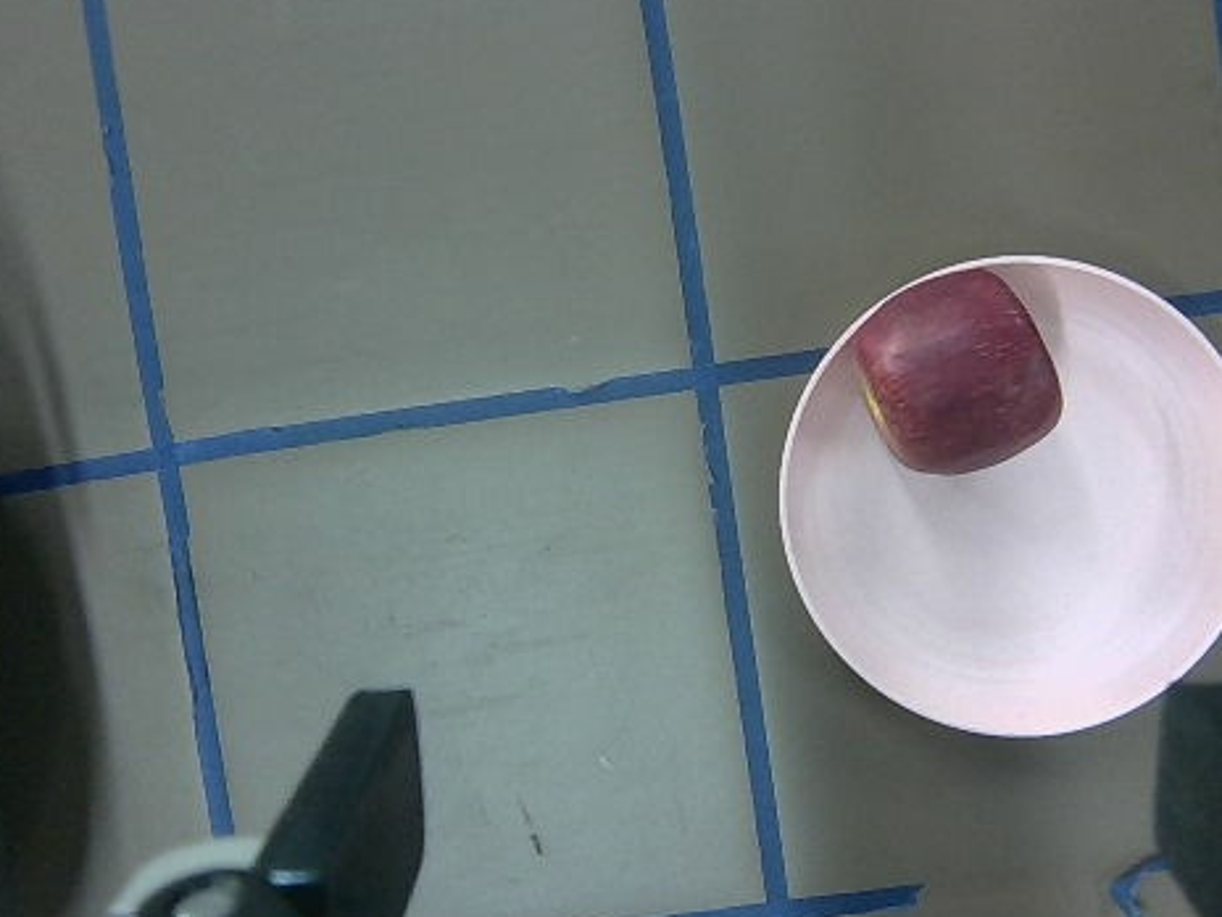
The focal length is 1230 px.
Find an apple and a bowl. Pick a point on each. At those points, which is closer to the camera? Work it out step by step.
Apple: at (954, 359), depth ≈ 44.8 cm
Bowl: at (1020, 596), depth ≈ 52.4 cm
Comparison: 44.8 < 52.4
Closer: apple
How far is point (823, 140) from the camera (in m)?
0.523
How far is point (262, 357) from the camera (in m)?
0.530
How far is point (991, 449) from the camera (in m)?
0.459
